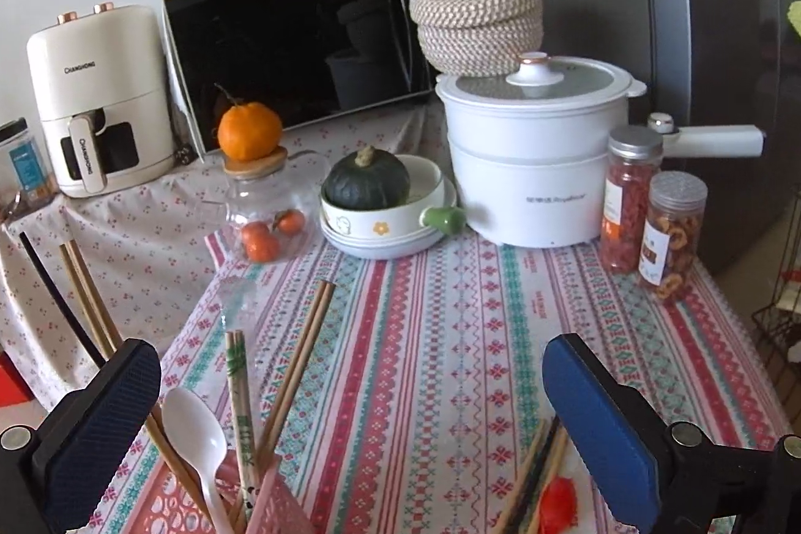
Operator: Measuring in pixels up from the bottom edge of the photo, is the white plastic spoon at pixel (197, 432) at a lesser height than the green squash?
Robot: Yes
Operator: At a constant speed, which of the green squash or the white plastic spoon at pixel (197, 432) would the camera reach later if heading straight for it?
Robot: The green squash
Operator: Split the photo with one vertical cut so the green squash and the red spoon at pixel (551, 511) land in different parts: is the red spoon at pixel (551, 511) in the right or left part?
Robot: Right
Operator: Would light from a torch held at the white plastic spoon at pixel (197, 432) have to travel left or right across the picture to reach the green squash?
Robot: Right
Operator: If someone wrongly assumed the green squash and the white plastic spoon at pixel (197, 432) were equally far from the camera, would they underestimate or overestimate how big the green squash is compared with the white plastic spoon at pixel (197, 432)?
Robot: Underestimate
